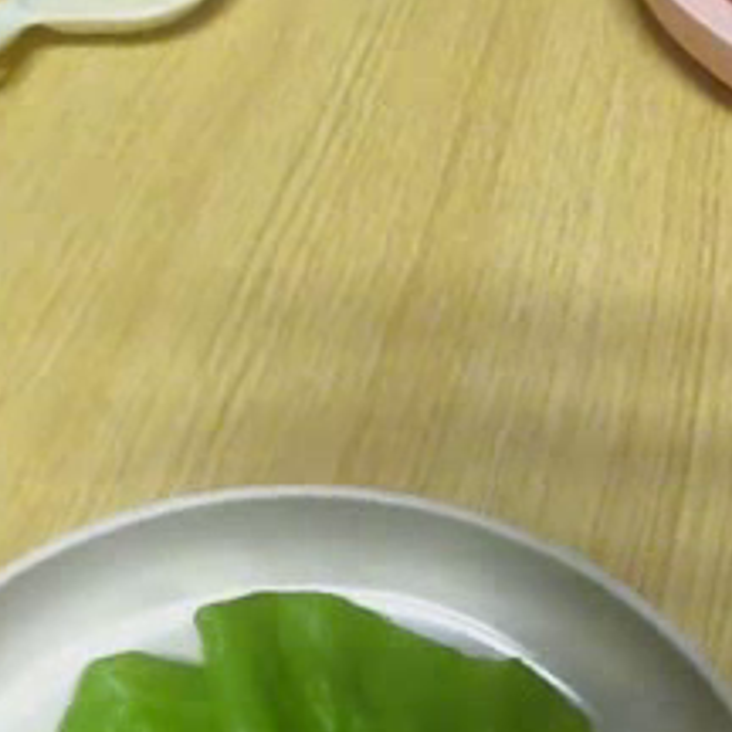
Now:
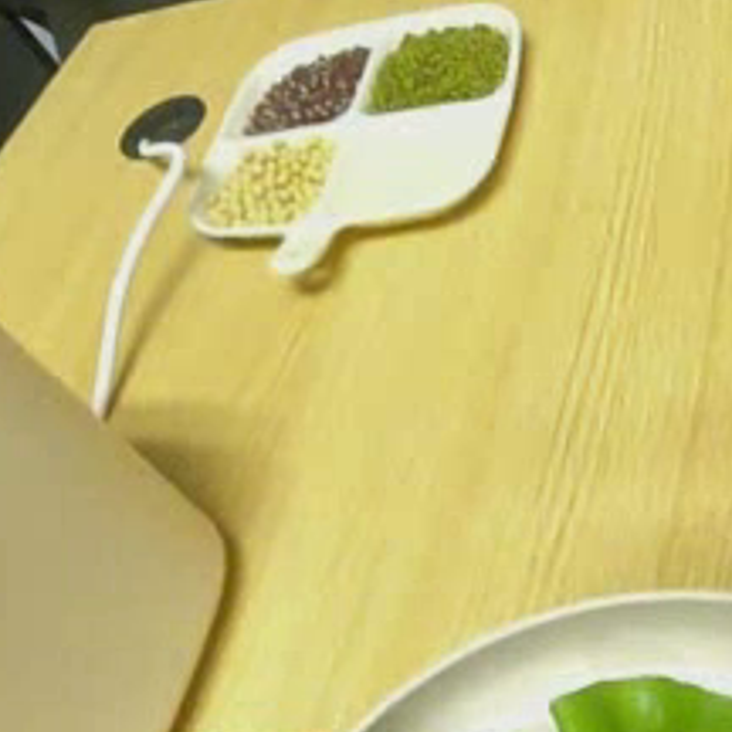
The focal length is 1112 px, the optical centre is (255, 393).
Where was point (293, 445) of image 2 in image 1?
out of view
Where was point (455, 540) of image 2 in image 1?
[91, 396]
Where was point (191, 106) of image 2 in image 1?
out of view
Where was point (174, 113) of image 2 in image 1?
out of view
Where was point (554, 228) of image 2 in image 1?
[274, 65]
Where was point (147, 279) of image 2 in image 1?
out of view
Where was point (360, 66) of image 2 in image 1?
out of view
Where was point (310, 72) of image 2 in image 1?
out of view
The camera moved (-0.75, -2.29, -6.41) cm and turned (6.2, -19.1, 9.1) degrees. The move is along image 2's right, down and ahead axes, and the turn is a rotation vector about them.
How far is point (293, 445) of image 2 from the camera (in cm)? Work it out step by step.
Match in image 1: out of view, so can't triangulate
Depth by eye ≈ 41.1 cm
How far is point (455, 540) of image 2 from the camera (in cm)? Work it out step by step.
Match in image 1: (91, 396)
Lens distortion: too large to triangulate
Depth by eye ≈ 35.0 cm
